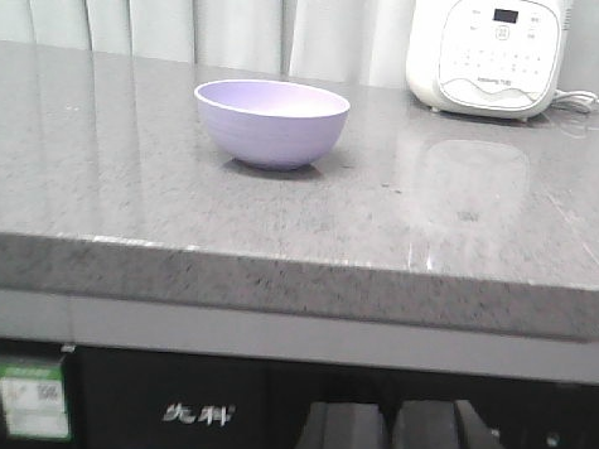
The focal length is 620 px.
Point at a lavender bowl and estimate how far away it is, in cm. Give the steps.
Pixel: (273, 125)
Endpoints: (201, 119), (340, 130)
Span in the image = √((340 − 201)² + (130 − 119)²) = 139 px
Physical span ≈ 11.7 cm
Distance = focal length × physical span ÷ span in the image = 620 × 11.7 ÷ 139 = 52.2 cm
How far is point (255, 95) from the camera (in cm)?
60.7
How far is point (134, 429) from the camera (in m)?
0.480
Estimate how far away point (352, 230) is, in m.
0.460
